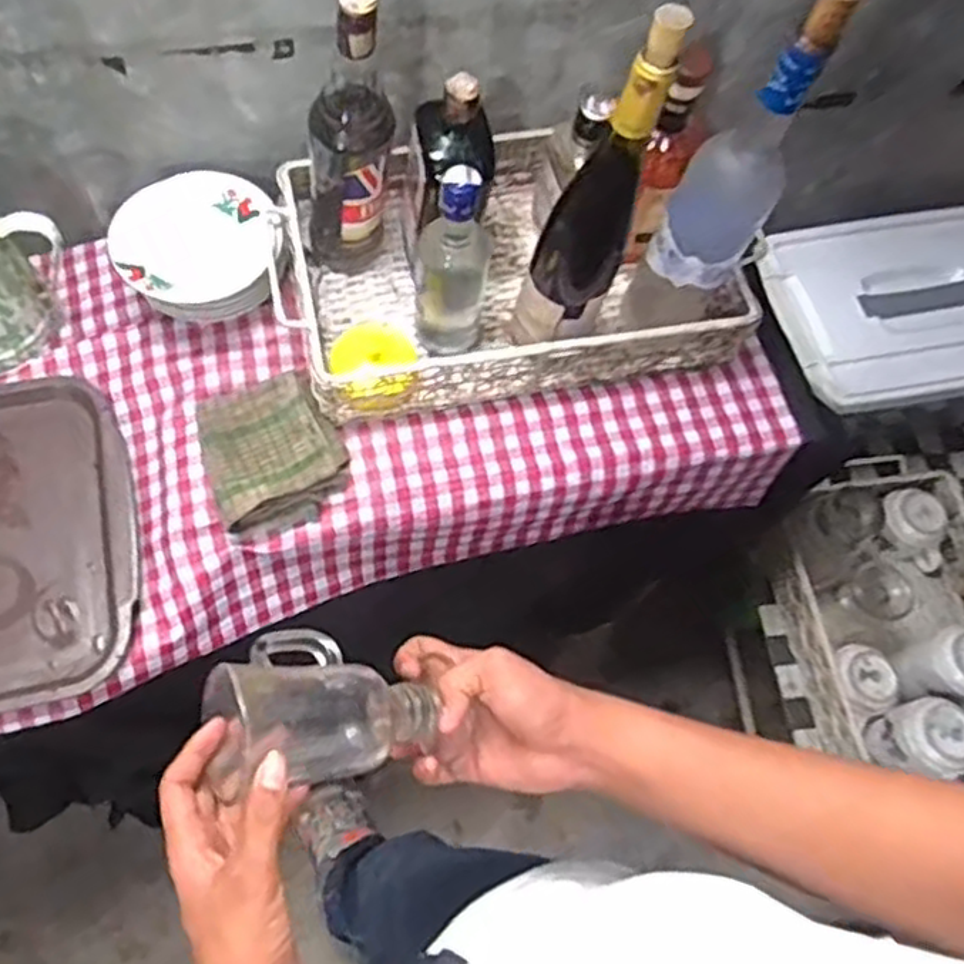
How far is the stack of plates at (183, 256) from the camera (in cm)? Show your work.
Opposite edges: (106, 246), (281, 246)
Real size ≈ 17.0 cm
Size in the image = 281 - 106 = 175 px
Focal length ≈ 870 px
Distance from the camera = focal length * real size / size in the image = 870 * 17.0 / 175 = 84.5 cm
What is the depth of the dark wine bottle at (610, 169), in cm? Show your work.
Opposite edges: (664, 5), (548, 341)
Real size ≈ 28.1 cm
Size in the image = sqrt((664 - 548)^2 + (341 - 5)^2) = 355 px
Distance from the camera = focal length * real size / size in the image = 870 * 28.1 / 355 = 68.9 cm
